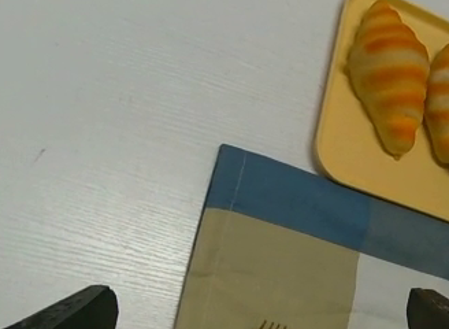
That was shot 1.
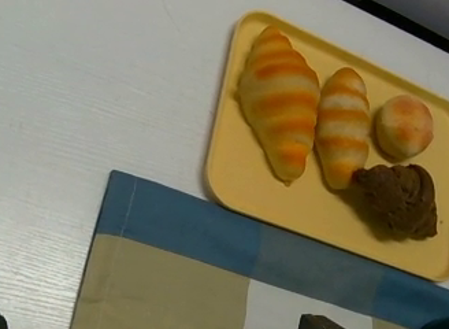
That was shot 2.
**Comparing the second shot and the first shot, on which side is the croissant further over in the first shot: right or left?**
Right.

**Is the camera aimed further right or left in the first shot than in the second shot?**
Left.

